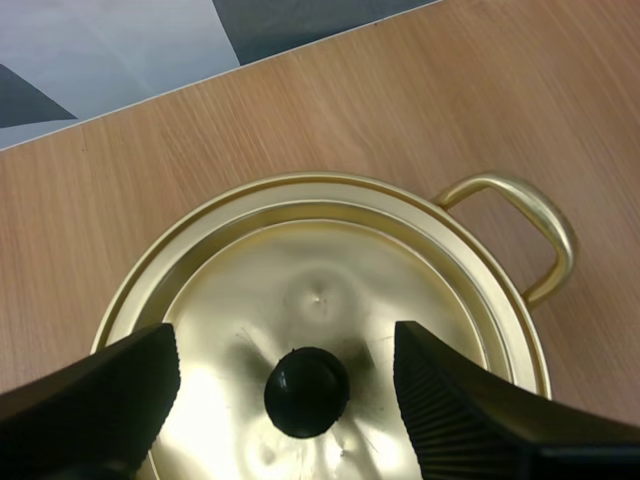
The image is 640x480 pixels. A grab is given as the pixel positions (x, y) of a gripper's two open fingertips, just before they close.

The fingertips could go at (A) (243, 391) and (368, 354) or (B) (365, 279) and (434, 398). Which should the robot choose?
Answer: A

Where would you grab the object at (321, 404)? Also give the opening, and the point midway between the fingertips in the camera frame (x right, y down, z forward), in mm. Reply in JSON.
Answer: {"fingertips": [[279, 329], [346, 454]], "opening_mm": 49, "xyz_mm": [-6, 54, 139]}

